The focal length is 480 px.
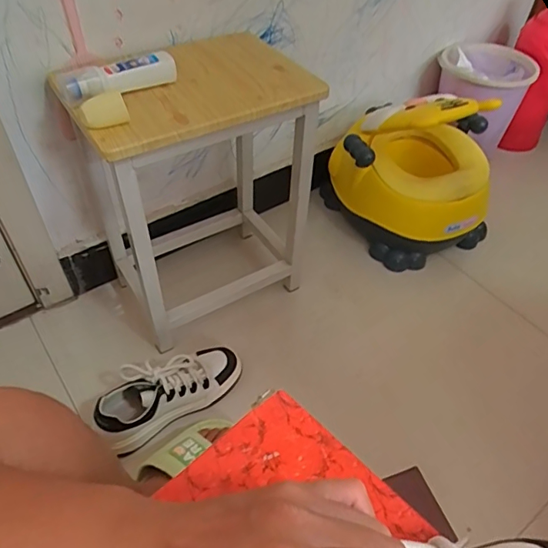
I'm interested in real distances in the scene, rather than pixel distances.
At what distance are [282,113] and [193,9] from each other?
0.806 ft

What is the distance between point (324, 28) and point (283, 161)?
274 mm

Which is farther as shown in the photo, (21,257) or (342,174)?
(342,174)

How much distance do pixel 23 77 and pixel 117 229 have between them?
0.301m

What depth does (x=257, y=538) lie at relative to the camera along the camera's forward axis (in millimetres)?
180

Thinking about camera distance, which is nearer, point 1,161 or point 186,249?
point 1,161

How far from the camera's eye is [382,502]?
0.310m

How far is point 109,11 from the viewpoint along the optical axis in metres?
0.656

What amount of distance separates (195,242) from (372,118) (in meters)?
0.463

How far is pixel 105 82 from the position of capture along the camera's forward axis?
24.53 inches

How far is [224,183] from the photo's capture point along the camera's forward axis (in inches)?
40.51

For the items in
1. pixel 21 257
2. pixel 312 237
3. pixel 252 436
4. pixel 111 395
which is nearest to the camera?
pixel 252 436

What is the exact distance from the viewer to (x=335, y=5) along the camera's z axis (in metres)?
0.918

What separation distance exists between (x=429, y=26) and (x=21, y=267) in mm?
1027

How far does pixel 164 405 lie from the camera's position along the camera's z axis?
75.3cm

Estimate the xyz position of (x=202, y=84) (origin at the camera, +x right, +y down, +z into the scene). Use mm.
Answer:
(-102, -270, 689)

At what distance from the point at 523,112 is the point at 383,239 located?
63.0 centimetres

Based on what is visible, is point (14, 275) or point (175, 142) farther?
point (14, 275)

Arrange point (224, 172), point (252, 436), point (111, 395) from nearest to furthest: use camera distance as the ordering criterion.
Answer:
point (252, 436) < point (111, 395) < point (224, 172)

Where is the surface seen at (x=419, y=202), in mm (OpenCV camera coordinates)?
(298, -147, 990)

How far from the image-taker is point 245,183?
97.3 cm

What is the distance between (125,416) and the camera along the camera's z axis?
2.526 ft

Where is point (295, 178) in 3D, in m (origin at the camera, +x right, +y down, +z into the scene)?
(0.036, -0.159, 0.813)
